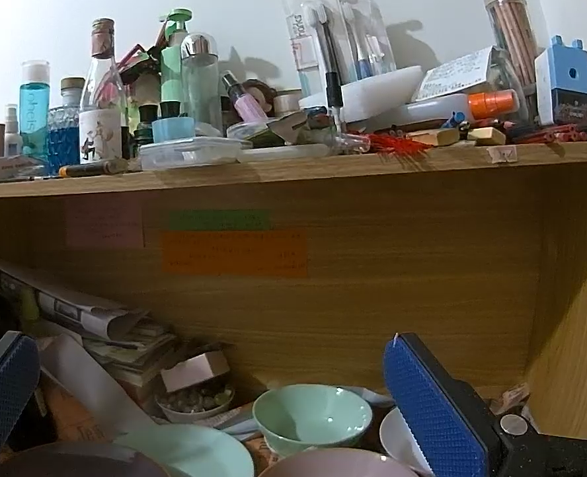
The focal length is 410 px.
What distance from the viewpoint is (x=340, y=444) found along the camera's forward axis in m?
0.39

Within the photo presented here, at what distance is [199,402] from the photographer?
0.48 meters

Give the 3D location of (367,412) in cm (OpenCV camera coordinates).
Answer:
(9.6, 20.7, 45.4)

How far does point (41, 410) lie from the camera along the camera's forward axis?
40.5 centimetres

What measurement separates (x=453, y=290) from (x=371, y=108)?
0.28m

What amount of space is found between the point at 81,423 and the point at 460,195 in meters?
0.53

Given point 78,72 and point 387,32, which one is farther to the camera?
point 78,72

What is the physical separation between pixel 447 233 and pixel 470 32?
0.847ft

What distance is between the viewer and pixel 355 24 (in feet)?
1.37

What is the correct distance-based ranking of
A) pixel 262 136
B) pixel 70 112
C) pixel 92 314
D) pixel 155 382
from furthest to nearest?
pixel 155 382
pixel 92 314
pixel 70 112
pixel 262 136

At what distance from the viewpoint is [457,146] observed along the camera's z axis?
26.0cm

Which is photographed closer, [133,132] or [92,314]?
[133,132]

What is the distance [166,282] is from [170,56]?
30.9cm

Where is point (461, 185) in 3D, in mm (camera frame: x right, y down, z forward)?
(206, -60, 464)

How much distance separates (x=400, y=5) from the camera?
1.490ft

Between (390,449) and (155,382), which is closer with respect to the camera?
(390,449)

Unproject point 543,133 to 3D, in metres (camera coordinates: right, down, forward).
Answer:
(0.191, -0.073, 0.256)

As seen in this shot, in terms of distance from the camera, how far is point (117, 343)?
47.0 centimetres

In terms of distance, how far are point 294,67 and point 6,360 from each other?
1.606 feet

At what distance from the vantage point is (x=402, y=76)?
0.34 metres

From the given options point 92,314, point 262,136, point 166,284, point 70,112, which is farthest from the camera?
point 166,284

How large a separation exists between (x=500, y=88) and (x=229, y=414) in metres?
0.47

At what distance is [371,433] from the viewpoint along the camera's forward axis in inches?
17.92
